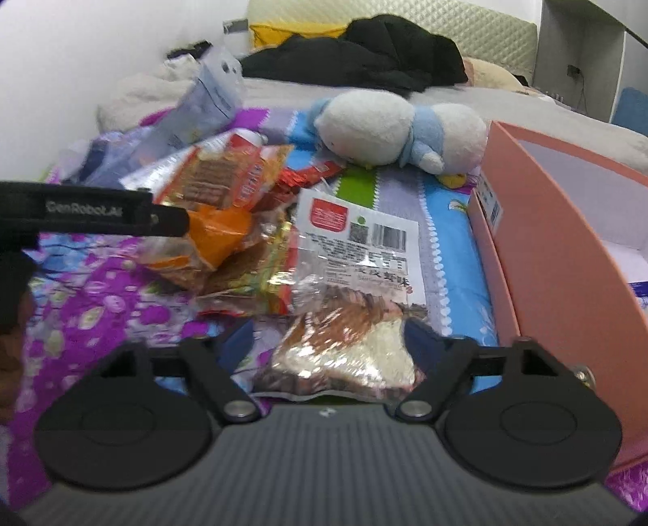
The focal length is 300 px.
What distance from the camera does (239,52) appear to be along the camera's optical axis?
158.1 cm

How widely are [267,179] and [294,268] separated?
4.04 inches

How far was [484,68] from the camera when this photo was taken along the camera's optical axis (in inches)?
33.96

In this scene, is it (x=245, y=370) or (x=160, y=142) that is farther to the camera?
(x=160, y=142)

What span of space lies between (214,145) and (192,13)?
1.938 meters

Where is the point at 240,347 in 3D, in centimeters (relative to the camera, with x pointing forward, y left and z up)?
(10.5, 3.3, -3.6)

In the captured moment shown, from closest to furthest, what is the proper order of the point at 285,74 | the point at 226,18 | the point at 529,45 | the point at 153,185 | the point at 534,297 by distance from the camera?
1. the point at 534,297
2. the point at 153,185
3. the point at 285,74
4. the point at 529,45
5. the point at 226,18

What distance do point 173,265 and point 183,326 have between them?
0.154 ft

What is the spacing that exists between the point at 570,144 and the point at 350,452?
36.9 centimetres

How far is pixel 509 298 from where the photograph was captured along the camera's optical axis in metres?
0.186

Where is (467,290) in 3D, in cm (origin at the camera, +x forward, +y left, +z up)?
(23.0, -11.5, -3.3)

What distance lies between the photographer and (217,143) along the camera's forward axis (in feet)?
1.177

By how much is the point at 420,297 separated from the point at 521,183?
120mm

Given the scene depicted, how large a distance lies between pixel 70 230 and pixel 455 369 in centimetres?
16.9

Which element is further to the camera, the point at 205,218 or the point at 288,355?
the point at 205,218

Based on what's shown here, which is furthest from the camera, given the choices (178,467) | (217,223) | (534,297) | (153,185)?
(153,185)

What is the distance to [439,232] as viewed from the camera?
0.290 metres

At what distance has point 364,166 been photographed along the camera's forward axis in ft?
1.296

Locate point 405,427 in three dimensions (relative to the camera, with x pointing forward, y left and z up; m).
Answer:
(0.050, -0.015, -0.035)

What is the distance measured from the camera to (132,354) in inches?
2.81

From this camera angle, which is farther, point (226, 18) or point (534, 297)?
point (226, 18)

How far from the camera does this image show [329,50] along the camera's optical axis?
0.592 m

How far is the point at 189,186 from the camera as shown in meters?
0.297
